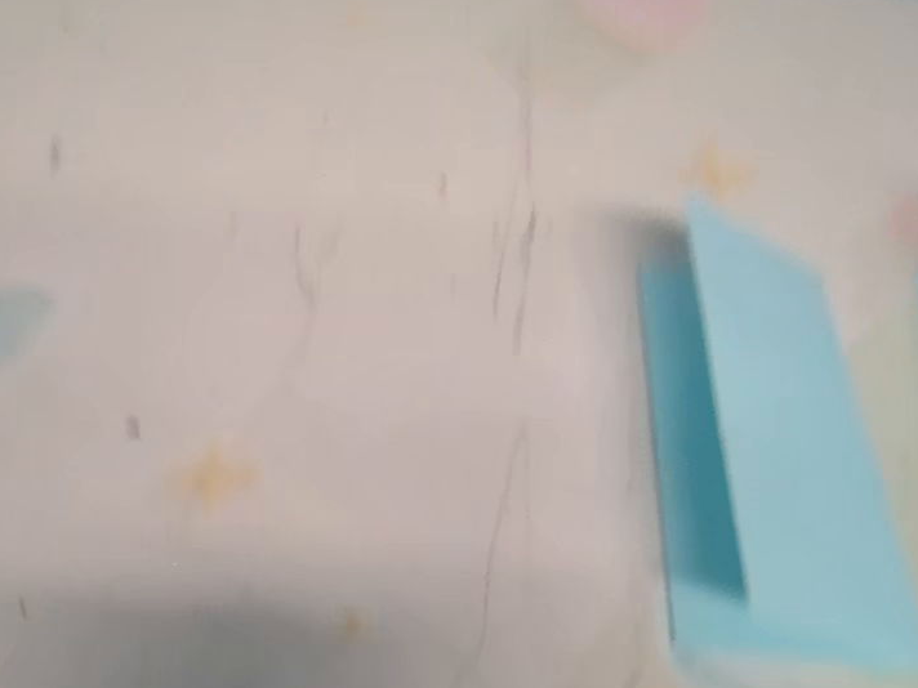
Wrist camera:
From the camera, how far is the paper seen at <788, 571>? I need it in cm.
21.8 cm
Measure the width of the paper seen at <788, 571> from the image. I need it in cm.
5.9 cm
